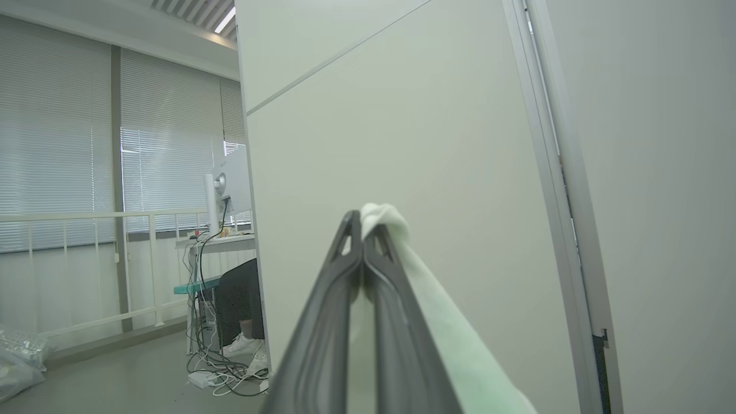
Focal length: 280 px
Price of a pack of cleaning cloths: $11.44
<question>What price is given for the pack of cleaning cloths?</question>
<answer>It is $11.44.</answer>
<question>I need to know: is point (669,155) nearer the camera than the pale partition at (403,114) is? True or false?</question>
<answer>true</answer>
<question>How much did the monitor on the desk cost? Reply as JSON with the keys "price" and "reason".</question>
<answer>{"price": null, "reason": "The photo doesn't show what the monitor cost."}</answer>
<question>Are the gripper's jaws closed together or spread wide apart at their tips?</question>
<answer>The tips of the jaws are closed together.</answer>
<question>What's the camera's distance to point (152,341)? I need it in metres. Leave out the unit.</question>
<answer>2.3</answer>
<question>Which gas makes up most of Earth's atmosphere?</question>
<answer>Nitrogen makes up most of Earth's atmosphere.</answer>
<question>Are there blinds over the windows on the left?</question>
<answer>Yes, the windows on the left are covered with blinds.</answer>
<question>Estimate the camera's range to point (110,182). I need it in metres. Leave out the unit.</question>
<answer>2.5</answer>
